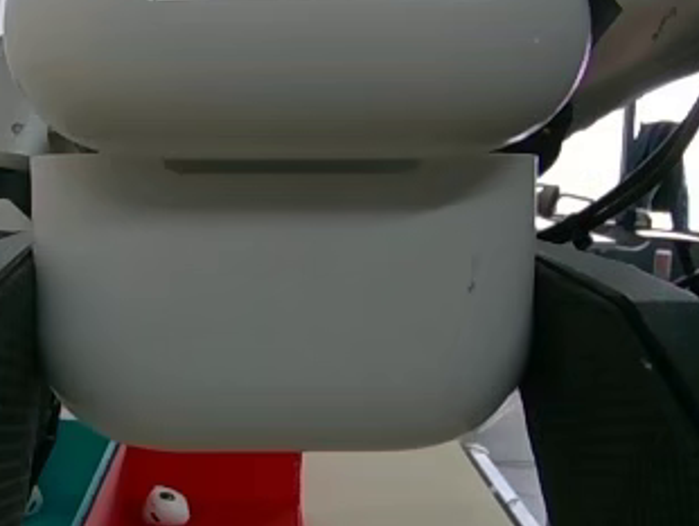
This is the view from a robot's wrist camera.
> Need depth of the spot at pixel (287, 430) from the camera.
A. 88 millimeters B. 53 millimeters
A. 88 millimeters
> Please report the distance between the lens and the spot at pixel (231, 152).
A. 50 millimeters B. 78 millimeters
B. 78 millimeters
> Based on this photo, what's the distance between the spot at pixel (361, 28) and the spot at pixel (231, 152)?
16 millimeters.
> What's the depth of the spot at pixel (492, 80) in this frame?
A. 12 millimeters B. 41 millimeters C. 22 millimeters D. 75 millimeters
D. 75 millimeters
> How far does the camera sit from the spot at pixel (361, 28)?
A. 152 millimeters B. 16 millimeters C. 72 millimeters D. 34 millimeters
C. 72 millimeters
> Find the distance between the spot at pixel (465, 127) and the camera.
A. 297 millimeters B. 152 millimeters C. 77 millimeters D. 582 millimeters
C. 77 millimeters
